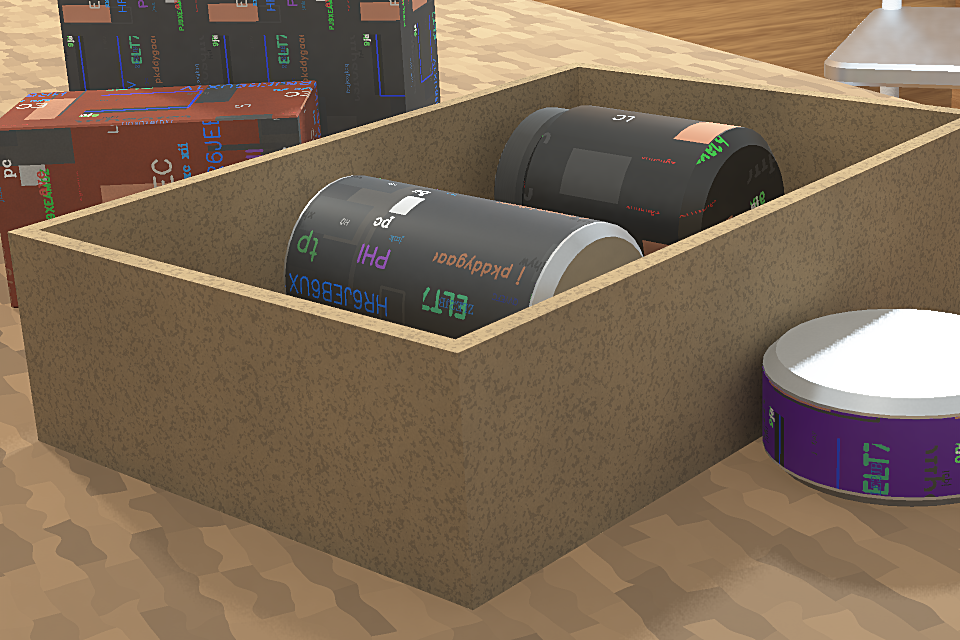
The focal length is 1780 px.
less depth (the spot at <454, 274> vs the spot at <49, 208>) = the spot at <454, 274>
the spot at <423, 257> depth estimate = 60cm
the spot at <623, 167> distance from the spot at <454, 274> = 12cm
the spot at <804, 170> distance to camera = 72cm
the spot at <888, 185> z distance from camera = 62cm
